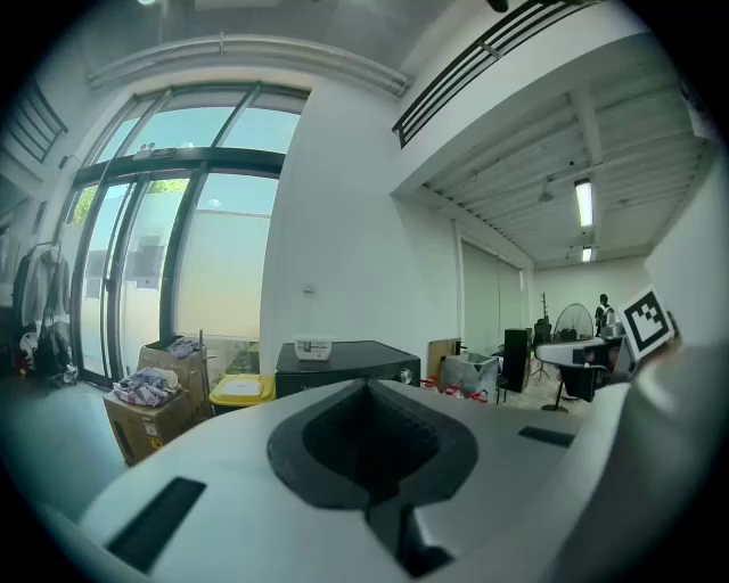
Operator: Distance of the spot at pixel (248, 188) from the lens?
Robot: 5.0 ft
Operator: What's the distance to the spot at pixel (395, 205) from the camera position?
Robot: 6.0 ft
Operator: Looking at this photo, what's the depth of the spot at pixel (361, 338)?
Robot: 5.1 ft
